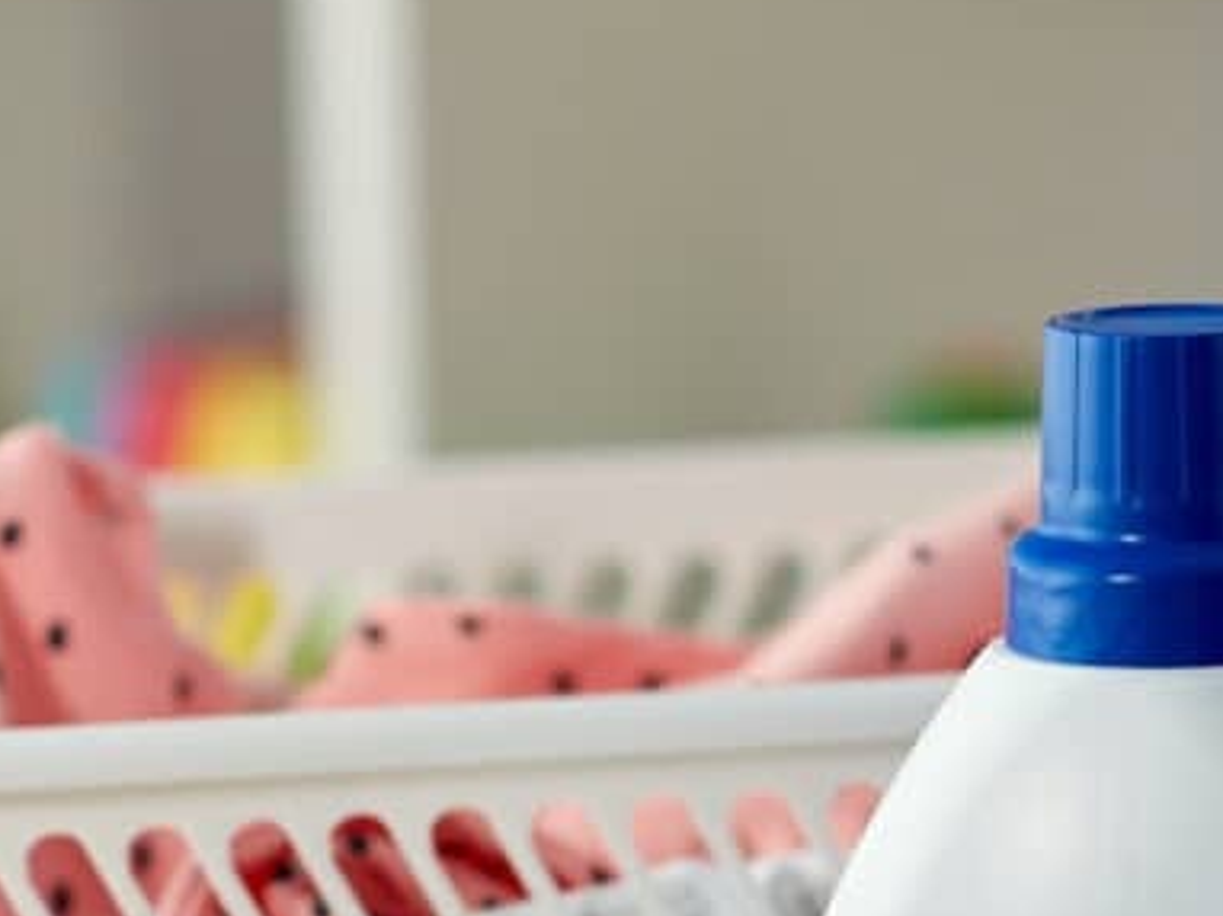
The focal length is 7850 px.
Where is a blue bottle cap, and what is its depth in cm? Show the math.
Pixel: (1166, 494)
Opposite edges: (1163, 302), (1170, 664)
Size in the image = sqrt((1170 - 1163)**2 + (664 - 302)**2) = 362 px
True size ~ 5.5 cm
Distance = focal length * true size / size in the image = 7850 * 5.5 / 362 = 119.3 cm
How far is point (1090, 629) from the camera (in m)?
1.199
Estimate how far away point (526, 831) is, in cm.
133.7
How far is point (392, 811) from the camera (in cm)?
132.8
